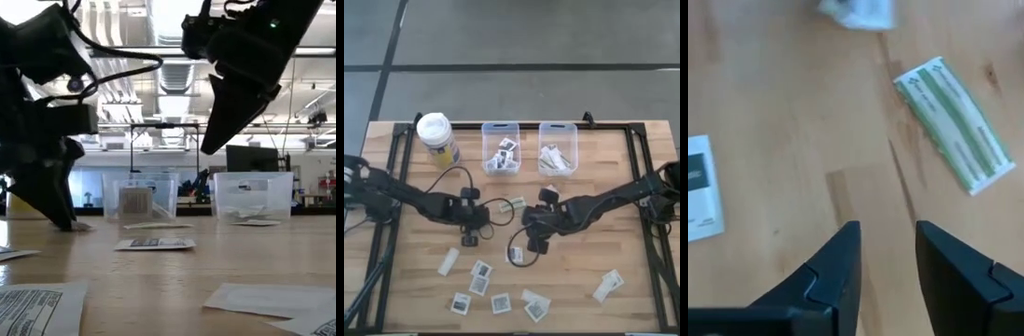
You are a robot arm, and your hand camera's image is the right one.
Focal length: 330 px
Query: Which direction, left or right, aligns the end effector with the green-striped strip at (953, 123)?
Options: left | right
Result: right
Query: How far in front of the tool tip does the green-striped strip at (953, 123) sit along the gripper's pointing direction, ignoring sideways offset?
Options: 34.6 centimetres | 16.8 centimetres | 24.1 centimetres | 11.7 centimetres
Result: 11.7 centimetres
